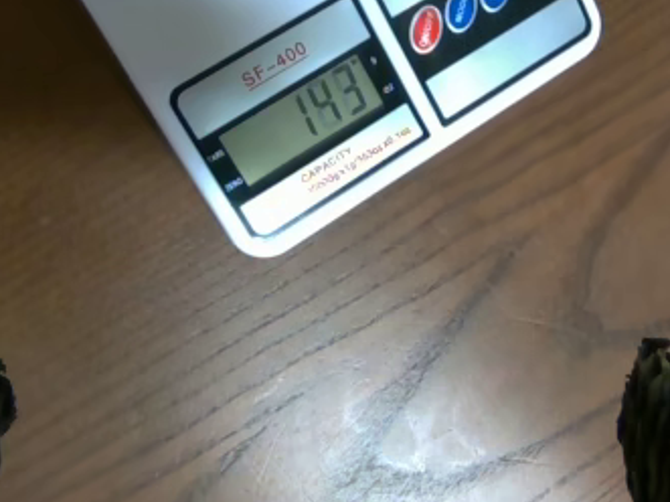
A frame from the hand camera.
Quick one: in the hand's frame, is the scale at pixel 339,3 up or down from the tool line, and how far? Up by 2.4 centimeters.
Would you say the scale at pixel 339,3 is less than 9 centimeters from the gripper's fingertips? Nope.
